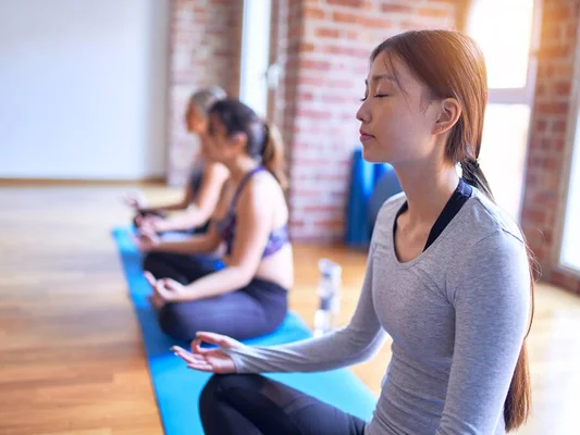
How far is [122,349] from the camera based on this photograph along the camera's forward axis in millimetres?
2357

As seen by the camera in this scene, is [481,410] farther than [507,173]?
No

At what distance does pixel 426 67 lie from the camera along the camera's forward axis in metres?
1.02

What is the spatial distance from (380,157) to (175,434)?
1.05m

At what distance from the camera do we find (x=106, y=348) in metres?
2.36

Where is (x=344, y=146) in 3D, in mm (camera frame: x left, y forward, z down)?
(-358, 4236, -469)

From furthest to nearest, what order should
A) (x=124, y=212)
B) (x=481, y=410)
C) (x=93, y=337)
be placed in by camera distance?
(x=124, y=212) → (x=93, y=337) → (x=481, y=410)

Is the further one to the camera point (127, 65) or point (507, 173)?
point (127, 65)

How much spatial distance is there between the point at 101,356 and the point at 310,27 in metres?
2.51

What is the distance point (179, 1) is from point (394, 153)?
583cm

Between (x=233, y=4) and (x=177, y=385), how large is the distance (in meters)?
5.26

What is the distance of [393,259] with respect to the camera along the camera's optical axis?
1.15 m

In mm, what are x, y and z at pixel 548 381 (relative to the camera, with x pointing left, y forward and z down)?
(-897, 2232, 568)

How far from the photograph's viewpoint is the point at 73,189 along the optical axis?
625 cm

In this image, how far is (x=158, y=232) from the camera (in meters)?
3.44

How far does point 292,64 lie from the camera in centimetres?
416

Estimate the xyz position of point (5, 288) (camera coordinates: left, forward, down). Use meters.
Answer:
(1.34, 3.02, 0.34)

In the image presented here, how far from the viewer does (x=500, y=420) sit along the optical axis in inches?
42.1

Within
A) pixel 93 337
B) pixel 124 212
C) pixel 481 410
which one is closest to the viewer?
pixel 481 410

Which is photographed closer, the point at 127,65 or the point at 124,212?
the point at 124,212

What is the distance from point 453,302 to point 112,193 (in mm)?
5490

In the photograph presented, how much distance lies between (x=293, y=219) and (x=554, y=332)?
1.90m

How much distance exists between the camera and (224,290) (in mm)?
2292
